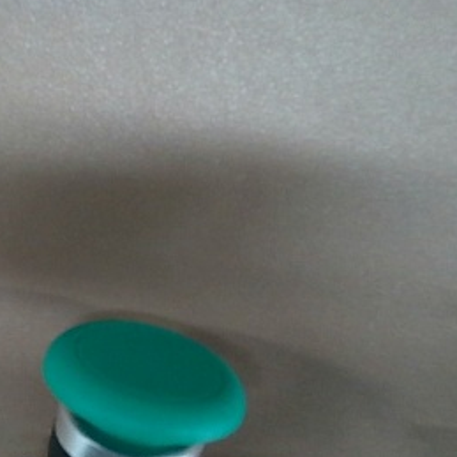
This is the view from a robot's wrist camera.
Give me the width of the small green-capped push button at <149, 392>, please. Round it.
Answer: Somewhere near 4 centimetres.
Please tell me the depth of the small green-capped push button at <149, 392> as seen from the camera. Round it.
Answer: I'd say 12 centimetres.
